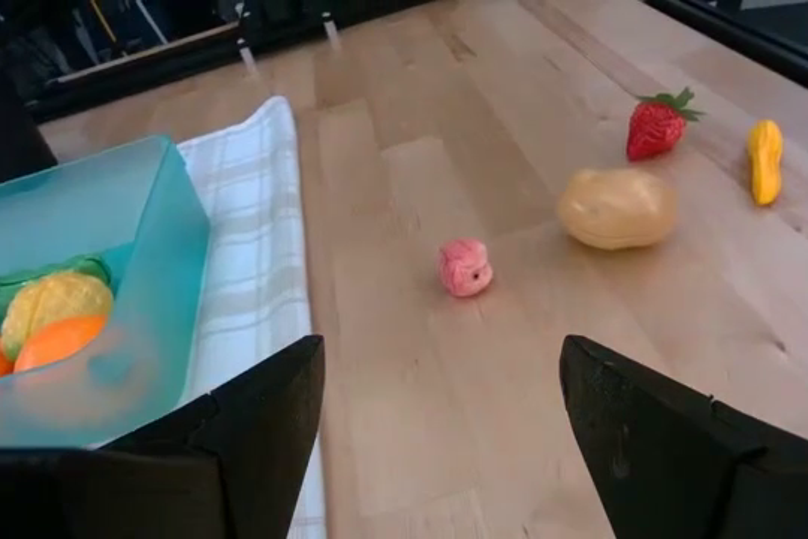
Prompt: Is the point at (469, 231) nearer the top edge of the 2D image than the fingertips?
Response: Yes.

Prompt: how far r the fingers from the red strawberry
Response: 25.1 cm away.

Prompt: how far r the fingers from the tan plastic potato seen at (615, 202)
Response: 16.3 cm away.

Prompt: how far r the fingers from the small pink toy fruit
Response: 13.9 cm away.

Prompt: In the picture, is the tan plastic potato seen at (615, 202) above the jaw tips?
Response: Yes.

